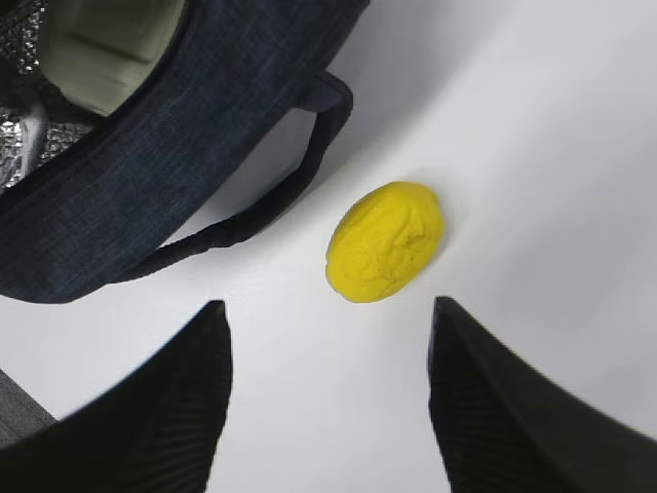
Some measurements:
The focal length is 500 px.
Input: Sanity check: how long is the lemon really, in centimetres? Reply in plain English.
Output: That's around 7.0 centimeters.
Input: 3.2 centimeters: is the lemon wider than that?
Output: Yes.
Input: camera to the lemon distance pls
[centimetres] Reply in plain English.
Output: It's about 23.3 centimeters away.
